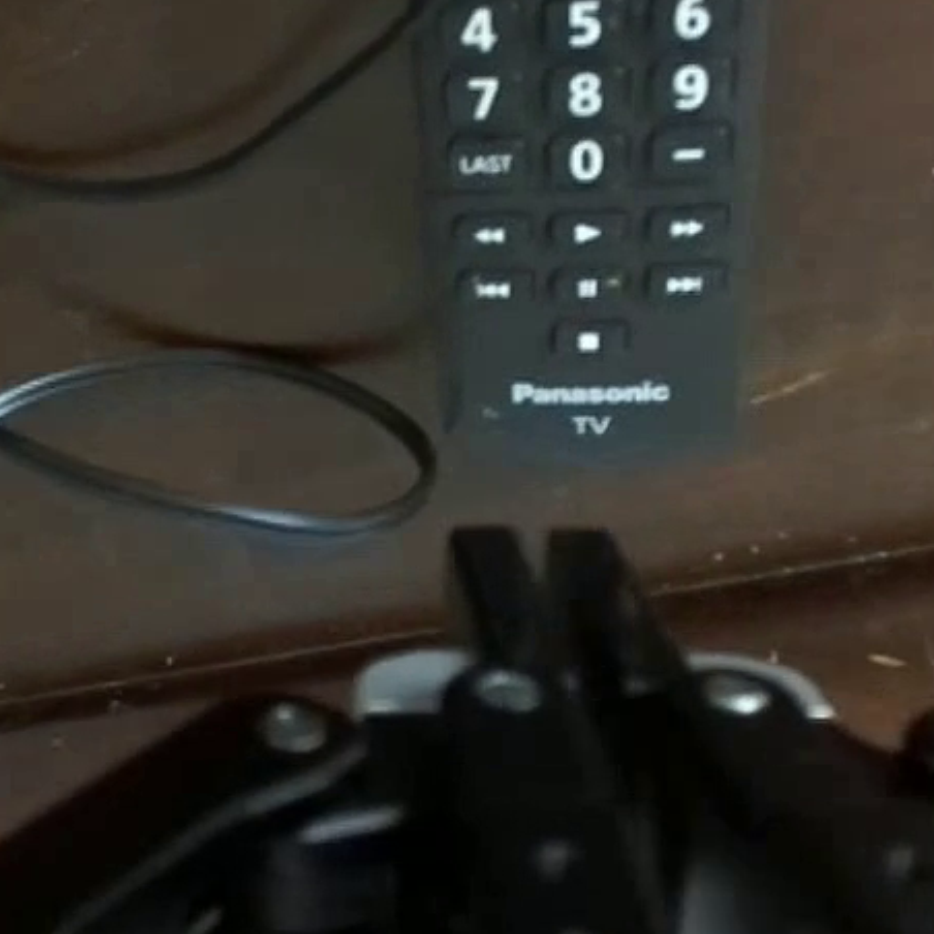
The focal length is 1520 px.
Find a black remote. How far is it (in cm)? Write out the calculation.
Location: (592, 40)
Edge pixels: (420, 82), (761, 82)
Size in pixels = 761 − 420 = 341 px
Physical size ≈ 4.8 cm
Depth = focal length × physical size ÷ size in pixels = 1520 × 4.8 ÷ 341 = 21.4 cm
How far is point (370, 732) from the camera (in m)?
0.121
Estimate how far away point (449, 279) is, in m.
0.244
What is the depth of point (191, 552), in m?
0.329
